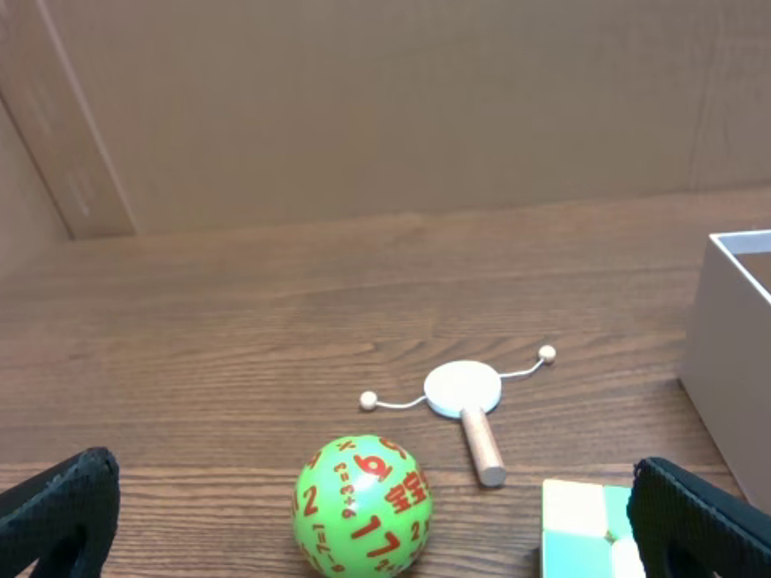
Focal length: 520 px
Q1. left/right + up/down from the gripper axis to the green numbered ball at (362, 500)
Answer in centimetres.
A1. left: 0.6 cm / down: 10.2 cm

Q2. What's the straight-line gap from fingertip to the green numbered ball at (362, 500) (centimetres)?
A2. 13.4 cm

